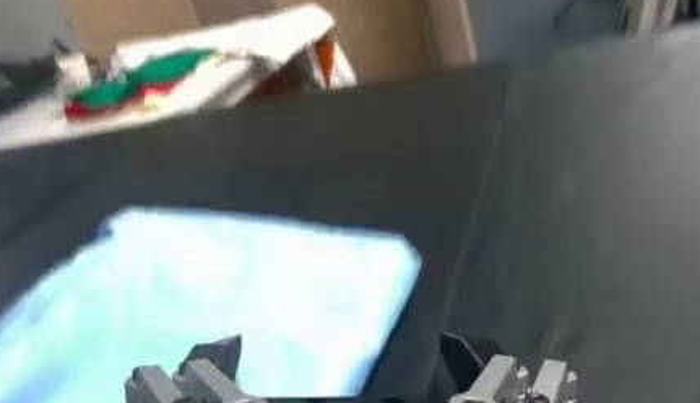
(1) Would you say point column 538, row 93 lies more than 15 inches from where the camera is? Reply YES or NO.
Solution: YES
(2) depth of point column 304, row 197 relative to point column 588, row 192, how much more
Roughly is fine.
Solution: 4 inches
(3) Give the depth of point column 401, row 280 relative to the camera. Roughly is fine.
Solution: 12 inches
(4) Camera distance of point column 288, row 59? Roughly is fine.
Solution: 44 inches
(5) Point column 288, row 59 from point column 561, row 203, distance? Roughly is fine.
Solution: 34 inches
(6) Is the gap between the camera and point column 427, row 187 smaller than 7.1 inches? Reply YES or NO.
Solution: NO
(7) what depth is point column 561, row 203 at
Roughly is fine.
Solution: 14 inches
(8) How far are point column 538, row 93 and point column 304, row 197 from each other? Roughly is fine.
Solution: 9 inches
